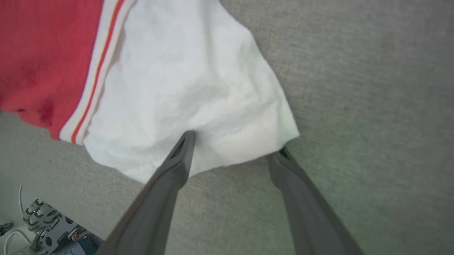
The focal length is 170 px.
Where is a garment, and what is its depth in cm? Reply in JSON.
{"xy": [180, 77], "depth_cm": 9.0}
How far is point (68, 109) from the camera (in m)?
0.116
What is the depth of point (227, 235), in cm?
10.6
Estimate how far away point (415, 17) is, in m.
0.080
